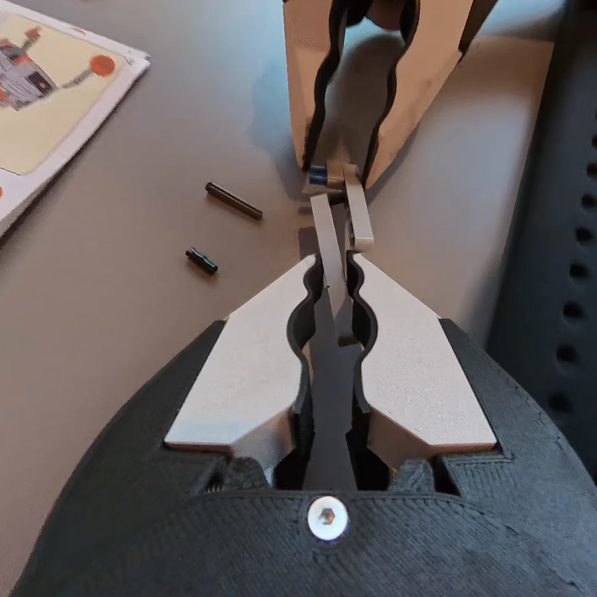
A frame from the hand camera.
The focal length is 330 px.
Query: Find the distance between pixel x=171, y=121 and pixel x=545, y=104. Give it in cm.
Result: Roughly 23.0 cm.
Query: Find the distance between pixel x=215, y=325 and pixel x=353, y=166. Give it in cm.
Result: Roughly 10.5 cm.
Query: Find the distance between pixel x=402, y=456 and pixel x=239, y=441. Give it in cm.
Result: Roughly 3.3 cm.
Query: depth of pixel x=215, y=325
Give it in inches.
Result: Roughly 3.9 in.
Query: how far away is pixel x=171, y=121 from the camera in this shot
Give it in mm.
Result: Roughly 189 mm.
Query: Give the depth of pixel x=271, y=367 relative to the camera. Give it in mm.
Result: Roughly 83 mm.
